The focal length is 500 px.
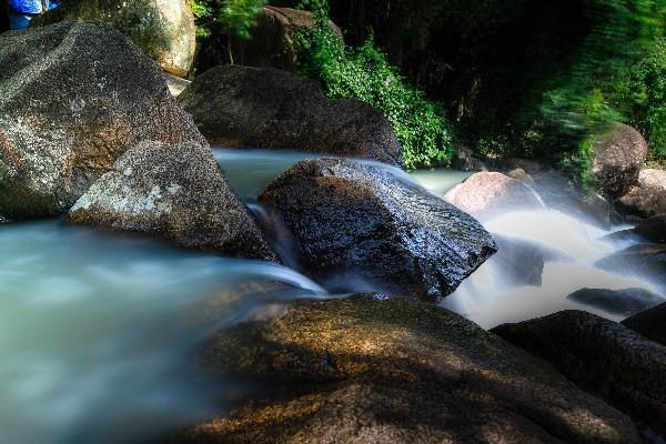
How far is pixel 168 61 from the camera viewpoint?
35.9 feet

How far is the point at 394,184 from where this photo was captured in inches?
218

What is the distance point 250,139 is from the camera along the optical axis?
27.0 ft

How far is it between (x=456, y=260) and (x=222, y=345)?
2.57 meters

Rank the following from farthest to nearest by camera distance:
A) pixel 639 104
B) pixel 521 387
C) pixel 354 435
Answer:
1. pixel 639 104
2. pixel 521 387
3. pixel 354 435

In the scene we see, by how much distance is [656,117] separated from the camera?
15086 millimetres

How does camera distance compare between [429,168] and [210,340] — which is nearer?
[210,340]

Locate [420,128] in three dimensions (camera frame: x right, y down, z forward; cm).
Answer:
(201, -216, 1141)

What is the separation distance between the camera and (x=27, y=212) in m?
4.09

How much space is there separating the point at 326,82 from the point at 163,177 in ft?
25.0

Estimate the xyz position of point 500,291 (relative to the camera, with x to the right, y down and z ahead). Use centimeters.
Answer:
(204, 85, 604)

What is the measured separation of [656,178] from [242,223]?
13266 mm

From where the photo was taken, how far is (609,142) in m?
12.2

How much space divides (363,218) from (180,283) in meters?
1.60

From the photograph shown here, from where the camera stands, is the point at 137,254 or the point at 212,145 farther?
the point at 212,145

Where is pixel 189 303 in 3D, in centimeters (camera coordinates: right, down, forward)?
(-90, 51, 310)

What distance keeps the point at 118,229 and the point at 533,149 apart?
11.2 meters

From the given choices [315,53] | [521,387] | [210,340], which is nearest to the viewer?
[521,387]

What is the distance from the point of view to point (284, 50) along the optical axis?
37.2ft

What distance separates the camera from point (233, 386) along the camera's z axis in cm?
202

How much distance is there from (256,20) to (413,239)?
901 centimetres

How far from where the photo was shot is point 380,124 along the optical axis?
27.5 feet

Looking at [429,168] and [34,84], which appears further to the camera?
[429,168]
